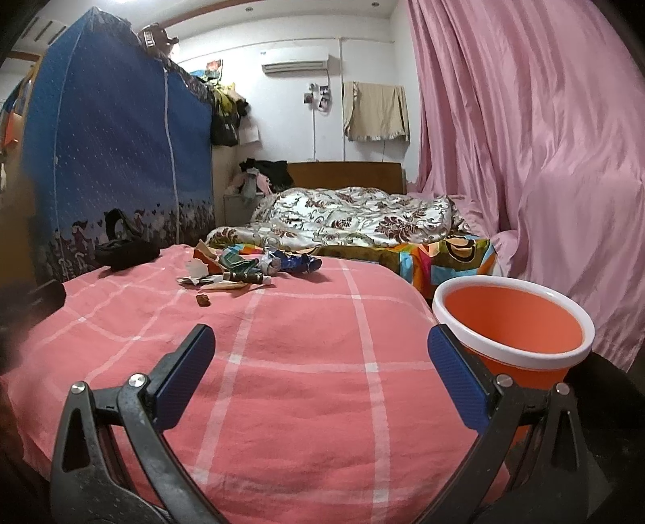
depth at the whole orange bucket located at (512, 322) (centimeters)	35.5
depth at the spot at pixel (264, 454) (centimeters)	11.1
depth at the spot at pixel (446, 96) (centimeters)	129.2
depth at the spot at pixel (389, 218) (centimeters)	101.4
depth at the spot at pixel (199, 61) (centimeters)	232.7
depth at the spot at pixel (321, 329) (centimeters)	21.6
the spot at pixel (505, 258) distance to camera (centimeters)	63.4
